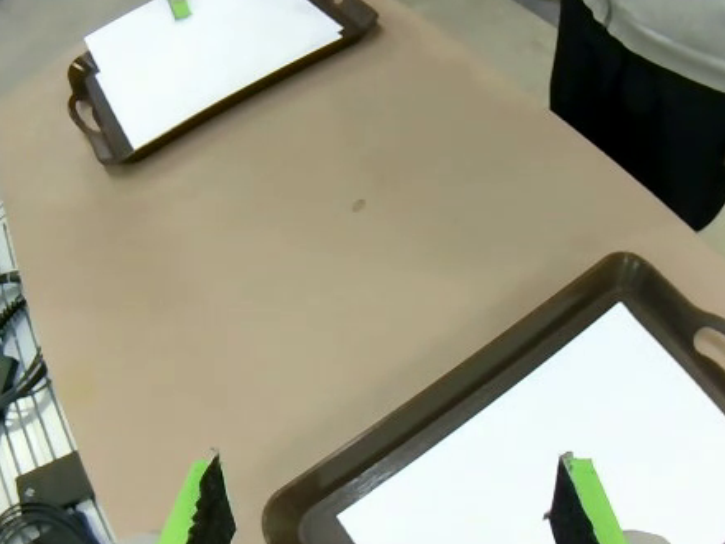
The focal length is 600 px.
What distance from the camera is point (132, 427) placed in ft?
1.64

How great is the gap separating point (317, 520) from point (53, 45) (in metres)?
2.78

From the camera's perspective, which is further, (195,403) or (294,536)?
(195,403)

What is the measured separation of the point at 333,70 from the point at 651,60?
0.39 metres

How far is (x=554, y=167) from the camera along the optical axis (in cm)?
57.8

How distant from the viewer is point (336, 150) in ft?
2.07

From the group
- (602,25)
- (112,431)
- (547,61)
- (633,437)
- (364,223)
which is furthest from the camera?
(547,61)

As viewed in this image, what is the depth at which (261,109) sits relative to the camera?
26.99 inches

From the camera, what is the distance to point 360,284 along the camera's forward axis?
54.1 cm

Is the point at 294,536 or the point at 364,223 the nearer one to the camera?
the point at 294,536

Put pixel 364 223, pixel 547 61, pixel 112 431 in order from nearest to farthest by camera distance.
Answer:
pixel 112 431
pixel 364 223
pixel 547 61

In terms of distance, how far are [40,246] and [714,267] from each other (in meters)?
0.73

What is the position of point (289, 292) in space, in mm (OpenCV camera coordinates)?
(-68, 19, 548)

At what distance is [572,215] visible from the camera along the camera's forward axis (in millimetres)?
545

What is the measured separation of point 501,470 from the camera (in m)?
0.43

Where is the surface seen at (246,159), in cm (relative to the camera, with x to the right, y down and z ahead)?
(-12.9, -12.6, 64.6)

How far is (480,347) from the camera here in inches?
19.37

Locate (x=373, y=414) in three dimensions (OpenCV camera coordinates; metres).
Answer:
(0.008, 0.116, 0.477)

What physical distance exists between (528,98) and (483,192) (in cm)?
14.8

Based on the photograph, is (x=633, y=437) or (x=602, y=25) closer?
(x=633, y=437)

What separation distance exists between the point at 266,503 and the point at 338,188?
1.036 feet

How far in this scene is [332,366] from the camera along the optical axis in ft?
1.66

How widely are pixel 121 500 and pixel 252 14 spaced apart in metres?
0.66
